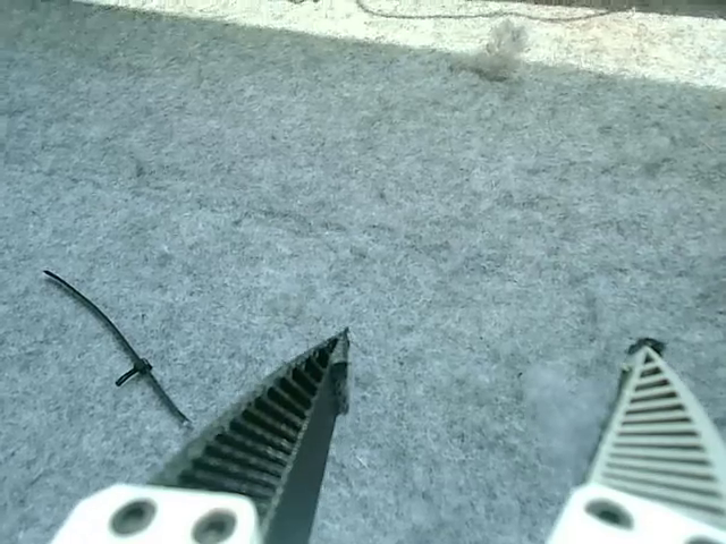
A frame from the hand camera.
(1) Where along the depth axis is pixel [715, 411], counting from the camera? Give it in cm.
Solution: 17
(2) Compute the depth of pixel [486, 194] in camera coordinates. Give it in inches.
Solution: 9
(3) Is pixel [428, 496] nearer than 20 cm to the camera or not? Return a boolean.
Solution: true
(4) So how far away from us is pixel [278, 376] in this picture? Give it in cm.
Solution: 11
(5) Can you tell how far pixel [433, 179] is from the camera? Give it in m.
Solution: 0.24
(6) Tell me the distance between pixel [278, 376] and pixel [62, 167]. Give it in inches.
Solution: 9
